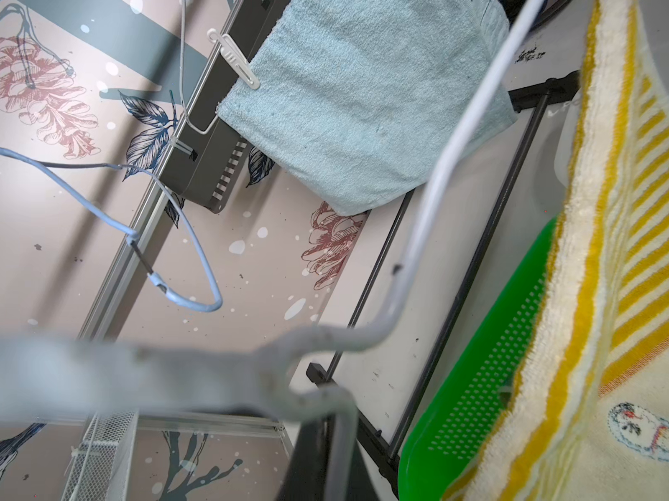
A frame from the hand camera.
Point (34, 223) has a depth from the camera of 42.8 centimetres.
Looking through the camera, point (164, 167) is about 45.0 centimetres away.
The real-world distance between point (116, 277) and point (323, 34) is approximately 47.3 centimetres.
